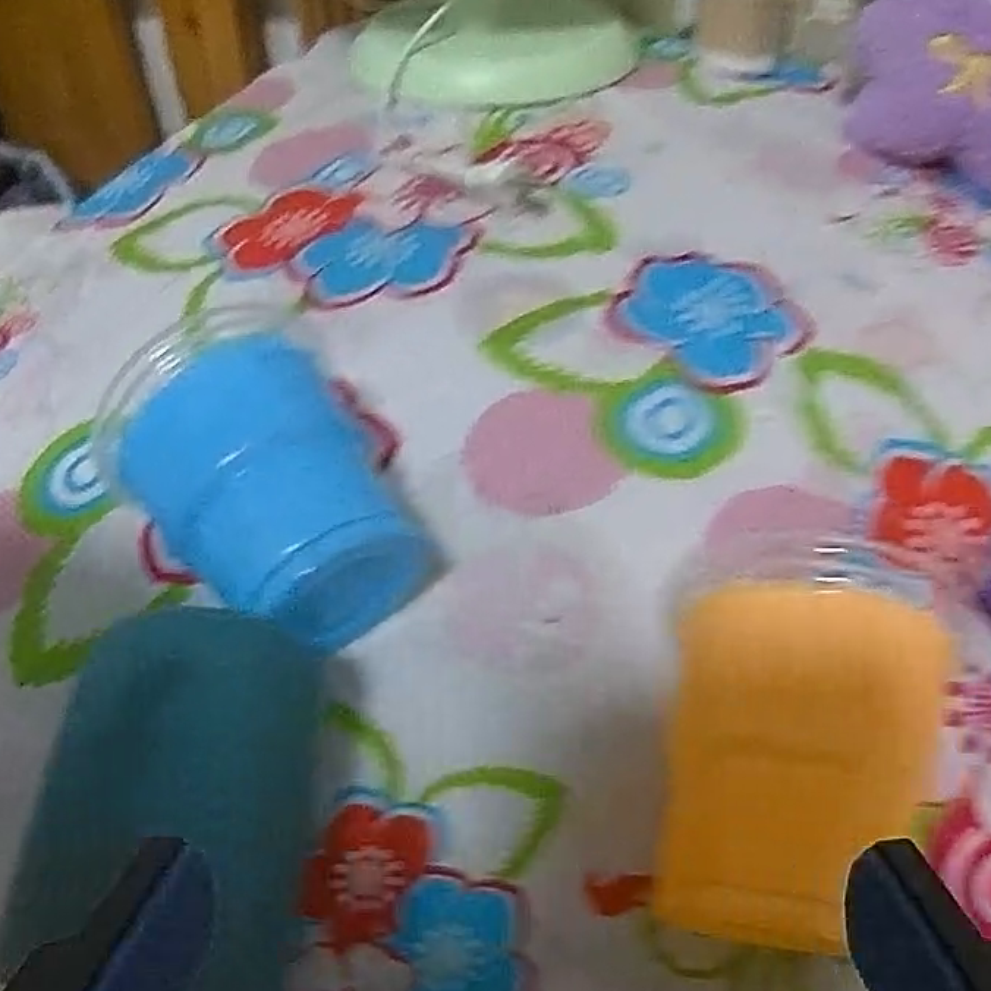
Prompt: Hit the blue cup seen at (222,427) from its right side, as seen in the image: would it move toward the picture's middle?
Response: No.

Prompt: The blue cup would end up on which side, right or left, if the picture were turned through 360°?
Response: Left.

